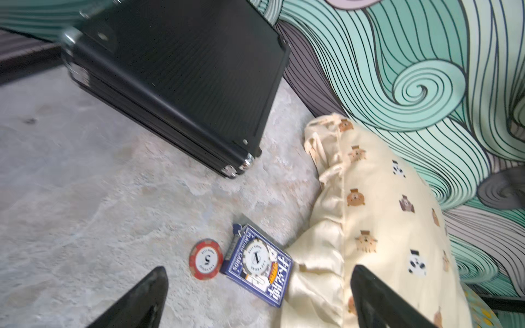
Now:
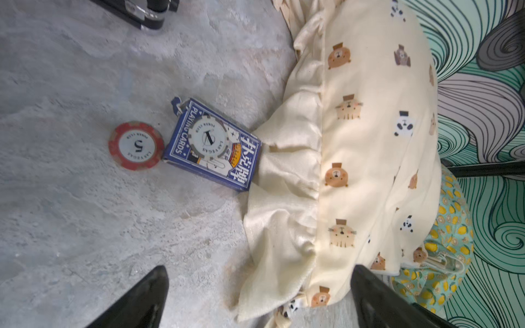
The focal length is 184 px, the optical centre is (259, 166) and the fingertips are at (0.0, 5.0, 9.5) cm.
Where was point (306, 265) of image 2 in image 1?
out of view
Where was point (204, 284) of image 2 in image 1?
out of view
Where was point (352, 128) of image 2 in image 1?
[370, 260]
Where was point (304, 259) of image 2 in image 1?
out of view
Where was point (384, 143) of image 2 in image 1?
[400, 279]
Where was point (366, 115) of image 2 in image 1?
[381, 250]
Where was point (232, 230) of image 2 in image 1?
out of view
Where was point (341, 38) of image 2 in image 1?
[356, 185]
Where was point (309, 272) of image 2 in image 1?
out of view
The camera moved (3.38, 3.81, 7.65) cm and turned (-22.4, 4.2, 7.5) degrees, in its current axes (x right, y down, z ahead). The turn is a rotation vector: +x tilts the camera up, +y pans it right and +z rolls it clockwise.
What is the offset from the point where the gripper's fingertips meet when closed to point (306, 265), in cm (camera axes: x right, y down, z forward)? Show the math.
In image 1: out of view, so can't triangulate
Depth: about 21.3 cm
Right of the camera: about 5.4 cm
Down from the camera: about 10.8 cm
Offset = (right, down, depth) - fingertips = (5.4, 10.8, 21.3) - (0.0, 5.0, 9.5) = (5.4, 5.8, 11.8) cm
Between the fingers? no
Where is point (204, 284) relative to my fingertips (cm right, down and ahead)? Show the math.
In image 1: out of view, so can't triangulate
Depth: about 18.1 cm
Right of the camera: about -5.4 cm
Down from the camera: about 11.0 cm
Offset = (right, down, depth) - fingertips = (-5.4, 11.0, 18.1) - (0.0, 5.0, 9.5) = (-5.4, 6.0, 8.6) cm
Between the fingers? no
